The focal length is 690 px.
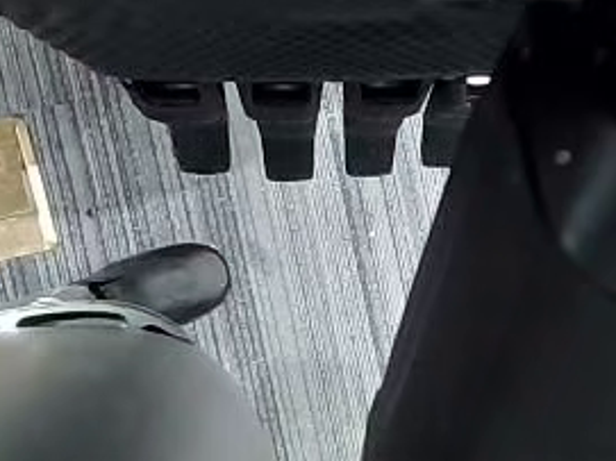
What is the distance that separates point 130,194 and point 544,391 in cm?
58.9

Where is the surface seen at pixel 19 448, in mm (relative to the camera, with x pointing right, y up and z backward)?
(-30, -23, -71)

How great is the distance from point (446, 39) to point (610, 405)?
4.1cm

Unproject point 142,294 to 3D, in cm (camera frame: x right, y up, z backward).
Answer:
(-13.4, -5.3, -56.4)

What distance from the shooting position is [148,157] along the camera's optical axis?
24.29 inches

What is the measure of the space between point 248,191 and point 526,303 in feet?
1.923

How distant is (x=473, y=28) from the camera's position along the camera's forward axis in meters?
0.067

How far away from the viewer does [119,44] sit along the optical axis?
79mm

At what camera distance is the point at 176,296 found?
0.575 m

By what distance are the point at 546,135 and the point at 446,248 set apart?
1.3 centimetres

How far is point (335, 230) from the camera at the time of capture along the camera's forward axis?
641 millimetres

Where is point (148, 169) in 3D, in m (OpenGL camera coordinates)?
(-0.139, 0.053, -0.616)

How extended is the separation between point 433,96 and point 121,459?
0.299 feet

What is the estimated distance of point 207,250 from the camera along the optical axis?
607mm

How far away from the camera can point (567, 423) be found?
50 mm

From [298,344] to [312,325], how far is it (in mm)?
21

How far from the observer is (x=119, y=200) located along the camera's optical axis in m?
0.610

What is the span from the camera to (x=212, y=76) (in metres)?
0.088
